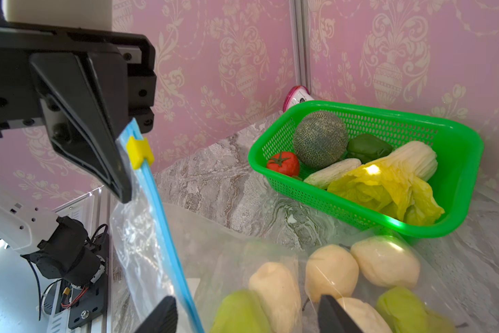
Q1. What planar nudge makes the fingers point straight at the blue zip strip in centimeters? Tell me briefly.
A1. 5.9 cm to the left and 5.5 cm up.

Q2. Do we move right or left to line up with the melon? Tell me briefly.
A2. Pretty sure it's right.

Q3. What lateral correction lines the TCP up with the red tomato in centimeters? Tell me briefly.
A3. Just about 8.3 cm to the right.

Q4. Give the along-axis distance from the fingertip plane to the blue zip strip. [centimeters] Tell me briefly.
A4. Roughly 5.2 cm ahead of the tips.

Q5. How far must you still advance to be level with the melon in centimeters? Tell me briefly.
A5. I'd say 40.3 cm.

